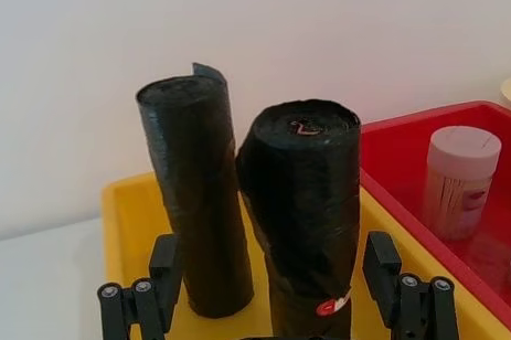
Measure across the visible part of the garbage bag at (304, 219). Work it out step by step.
Actual span ≈ 5.1 cm
Endpoints: (251, 219), (359, 219)
Span in the image = 359 − 251 = 108 px
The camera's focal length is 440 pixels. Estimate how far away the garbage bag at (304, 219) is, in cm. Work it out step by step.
Depth = focal length × actual span ÷ span in the image = 440 × 5.1 ÷ 108 = 20.8 cm
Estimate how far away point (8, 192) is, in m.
0.394
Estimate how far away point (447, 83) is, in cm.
49.7
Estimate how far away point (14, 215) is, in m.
0.407
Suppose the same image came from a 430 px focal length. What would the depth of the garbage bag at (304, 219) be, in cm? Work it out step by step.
Depth = focal length × actual span ÷ span in the image = 430 × 5.1 ÷ 108 = 20.3 cm
